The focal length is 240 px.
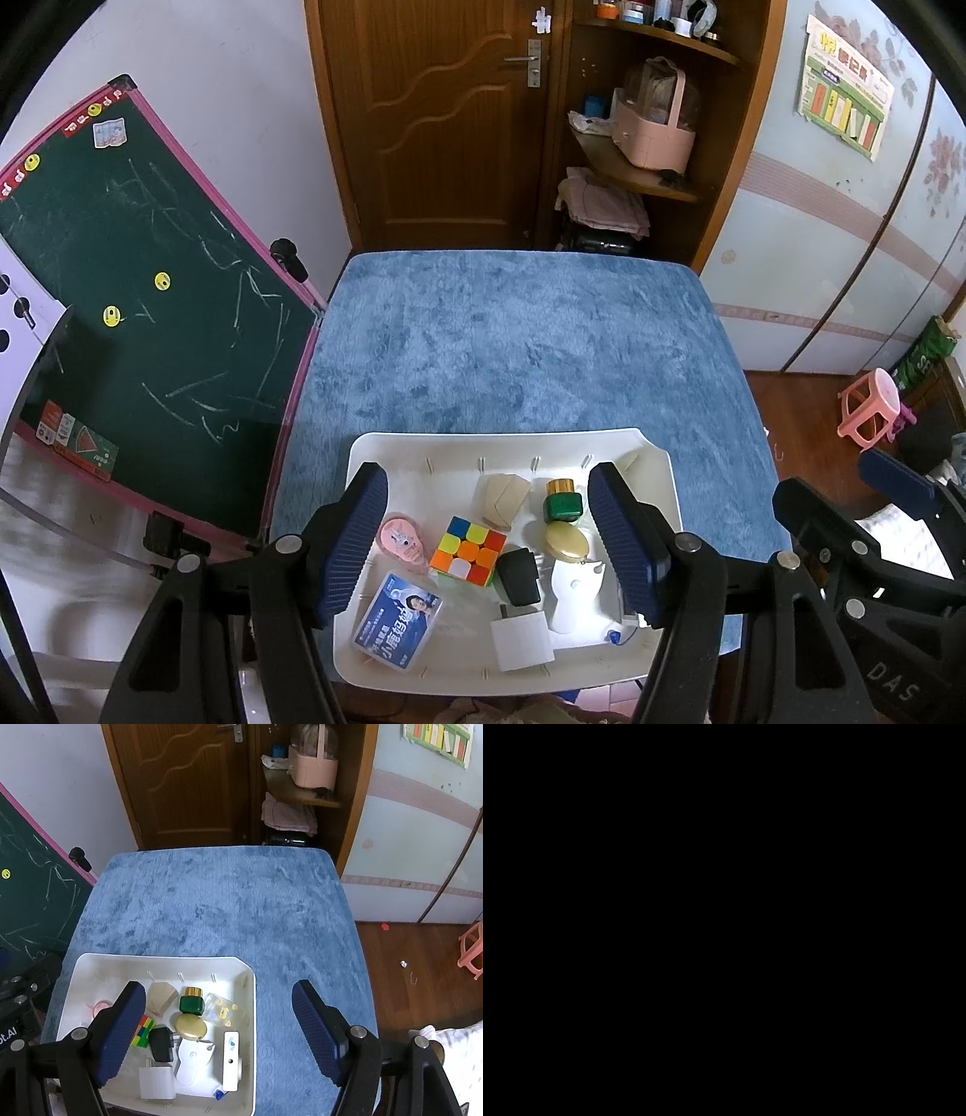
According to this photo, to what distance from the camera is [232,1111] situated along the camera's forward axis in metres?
0.28

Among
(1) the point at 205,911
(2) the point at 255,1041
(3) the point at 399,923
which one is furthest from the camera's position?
(3) the point at 399,923

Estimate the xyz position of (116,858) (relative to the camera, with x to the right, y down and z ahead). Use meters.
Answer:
(-0.389, -0.194, 0.653)

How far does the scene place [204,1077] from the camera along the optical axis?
1.044 feet

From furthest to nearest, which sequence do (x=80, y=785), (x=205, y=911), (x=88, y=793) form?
(x=88, y=793)
(x=80, y=785)
(x=205, y=911)

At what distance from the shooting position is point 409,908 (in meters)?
1.20

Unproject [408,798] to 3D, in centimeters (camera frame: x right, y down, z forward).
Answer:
(67.0, -47.2, 67.7)

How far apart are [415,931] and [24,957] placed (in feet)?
6.35

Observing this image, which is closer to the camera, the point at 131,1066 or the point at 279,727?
the point at 131,1066

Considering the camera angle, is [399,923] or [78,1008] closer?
[78,1008]

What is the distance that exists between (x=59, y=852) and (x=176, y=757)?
3.050 feet

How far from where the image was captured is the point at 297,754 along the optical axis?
0.77m

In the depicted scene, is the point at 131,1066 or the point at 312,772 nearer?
the point at 131,1066

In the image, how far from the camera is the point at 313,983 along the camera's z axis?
1.371 feet

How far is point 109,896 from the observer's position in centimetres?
55.5

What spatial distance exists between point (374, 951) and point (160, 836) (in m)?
1.60

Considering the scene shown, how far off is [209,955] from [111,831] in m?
1.25

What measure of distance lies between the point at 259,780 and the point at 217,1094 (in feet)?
4.78

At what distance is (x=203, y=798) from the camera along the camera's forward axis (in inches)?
53.56

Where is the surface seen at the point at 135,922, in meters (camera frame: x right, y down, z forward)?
(-0.240, 0.005, 0.505)

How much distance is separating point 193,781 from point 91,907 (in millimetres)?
1098

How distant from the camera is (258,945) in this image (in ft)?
1.54

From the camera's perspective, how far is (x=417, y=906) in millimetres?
1175
